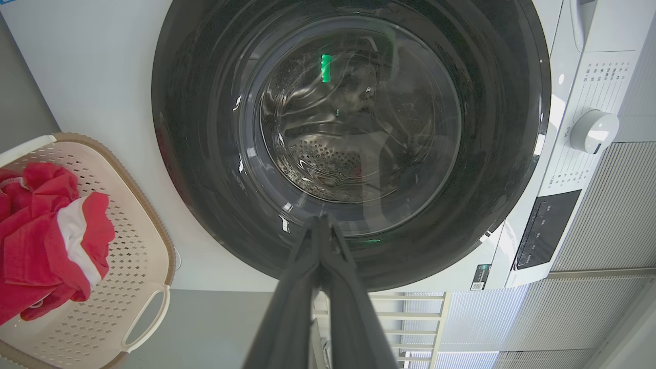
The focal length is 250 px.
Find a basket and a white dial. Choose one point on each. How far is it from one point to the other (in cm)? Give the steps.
Basket: pixel (76, 339), depth: about 32.7 cm
White dial: pixel (595, 128), depth: about 27.6 cm
Offset across the image: about 71.6 cm
Depth offset = 32.7 - 27.6 = 5.1 cm
Distance = sqrt(offset across the image^2 + depth offset^2) = sqrt(71.6^2 + 5.1^2) = 71.8 cm
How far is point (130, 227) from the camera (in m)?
0.40
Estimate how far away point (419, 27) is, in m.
0.26
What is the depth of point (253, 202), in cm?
35.2
